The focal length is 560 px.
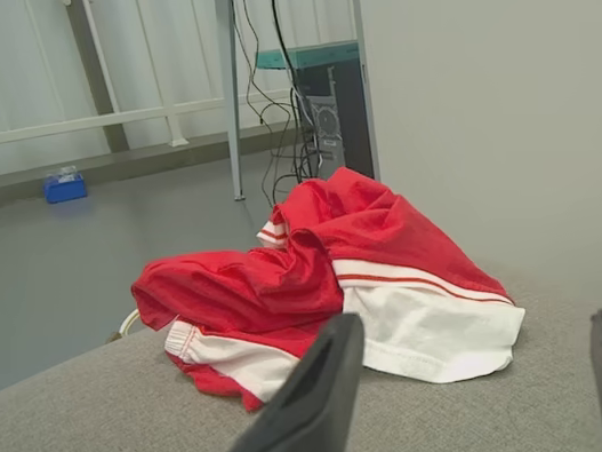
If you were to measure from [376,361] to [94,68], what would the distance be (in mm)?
2364

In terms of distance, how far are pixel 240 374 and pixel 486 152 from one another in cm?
63.9

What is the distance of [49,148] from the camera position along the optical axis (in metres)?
2.48

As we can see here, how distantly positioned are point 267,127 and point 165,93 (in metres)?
0.42

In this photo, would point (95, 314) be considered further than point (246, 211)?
No

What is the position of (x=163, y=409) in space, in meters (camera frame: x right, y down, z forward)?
(-0.086, 0.119, 0.393)

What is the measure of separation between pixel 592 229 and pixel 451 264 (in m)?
0.42

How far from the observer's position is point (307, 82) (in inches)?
65.94

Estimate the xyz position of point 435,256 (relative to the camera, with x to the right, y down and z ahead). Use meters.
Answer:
(0.097, 0.022, 0.411)

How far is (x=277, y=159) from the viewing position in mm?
2513

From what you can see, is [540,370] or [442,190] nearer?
[540,370]

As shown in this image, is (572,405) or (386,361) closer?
(572,405)

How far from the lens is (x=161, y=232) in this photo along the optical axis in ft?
6.36

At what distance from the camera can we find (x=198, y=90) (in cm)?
265.7

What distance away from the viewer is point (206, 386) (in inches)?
15.45

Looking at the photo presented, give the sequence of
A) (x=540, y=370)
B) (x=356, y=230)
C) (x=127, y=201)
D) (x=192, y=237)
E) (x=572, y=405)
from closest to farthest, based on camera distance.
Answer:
(x=572, y=405) → (x=540, y=370) → (x=356, y=230) → (x=192, y=237) → (x=127, y=201)

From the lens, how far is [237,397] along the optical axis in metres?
0.38

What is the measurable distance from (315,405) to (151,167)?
2598 mm

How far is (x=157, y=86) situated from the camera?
257.9cm

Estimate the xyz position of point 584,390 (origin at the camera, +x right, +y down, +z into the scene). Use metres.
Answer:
(0.167, 0.099, 0.305)

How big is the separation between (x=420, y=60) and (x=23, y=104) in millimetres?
1861

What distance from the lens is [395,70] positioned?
1.04 metres

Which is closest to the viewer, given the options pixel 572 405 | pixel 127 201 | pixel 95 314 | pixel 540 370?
pixel 572 405
